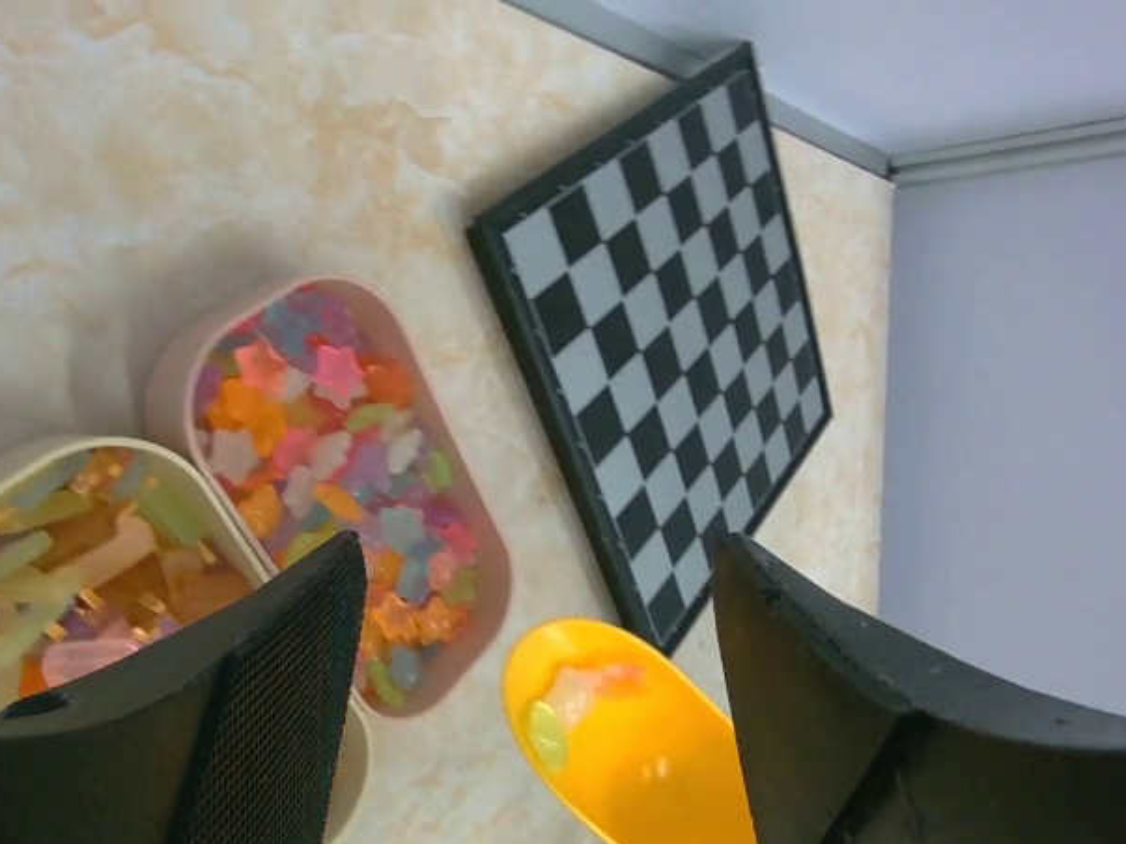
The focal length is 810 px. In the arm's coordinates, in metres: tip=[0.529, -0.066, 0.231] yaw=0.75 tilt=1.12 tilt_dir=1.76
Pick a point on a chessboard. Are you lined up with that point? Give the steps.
Chessboard: pixel (639, 260)
Spot straight below the gripper: (153, 503)
Gap right in the image ≈ 0.286 m
Gap up in the image ≈ 0.131 m
Image right, in the arm's axes = (cos(yaw), sin(yaw)) = (cos(0.75), sin(0.75)) = (0.732, 0.682)
Image up, in the arm's axes = (-sin(yaw), cos(yaw)) = (-0.682, 0.732)
Move = gap right · image right + gap up · image up = 0.286 · (0.732, 0.682) + 0.131 · (-0.682, 0.732) = (0.120, 0.291) m
Target = tip + move = (0.529, -0.066) + (0.120, 0.291) = (0.649, 0.225) m
Distance to move = √(0.120² + 0.291²) = 0.315 m
Lined up (within 0.02 m)? 0.315 ≥ 0.02, so no
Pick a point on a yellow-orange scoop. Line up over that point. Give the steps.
Yellow-orange scoop: pixel (650, 785)
Spot straight below the gripper: (153, 503)
Gap right in the image ≈ 0.114 m
Gap up in the image ≈ -0.094 m
Image right, in the arm's axes = (cos(yaw), sin(yaw)) = (cos(0.75), sin(0.75)) = (0.732, 0.682)
Image up, in the arm's axes = (-sin(yaw), cos(yaw)) = (-0.682, 0.732)
Move = gap right · image right + gap up · image up = 0.114 · (0.732, 0.682) + (-0.094) · (-0.682, 0.732) = (0.148, 0.009) m
Target = tip + move = (0.529, -0.066) + (0.148, 0.009) = (0.677, -0.057) m
Distance to move = √(0.148² + 0.009²) = 0.148 m
Lined up to begin with (within 0.02 m)? 0.148 ≥ 0.02, so no
